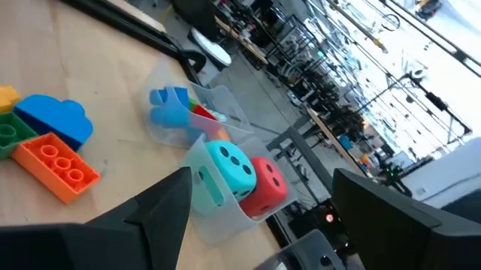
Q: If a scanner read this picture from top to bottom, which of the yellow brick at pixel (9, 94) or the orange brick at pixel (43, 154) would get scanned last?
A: The orange brick.
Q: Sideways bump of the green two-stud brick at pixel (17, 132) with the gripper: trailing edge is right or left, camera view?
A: Right.
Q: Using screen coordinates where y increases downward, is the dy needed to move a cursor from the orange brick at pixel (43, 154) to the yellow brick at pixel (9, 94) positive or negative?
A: Negative.
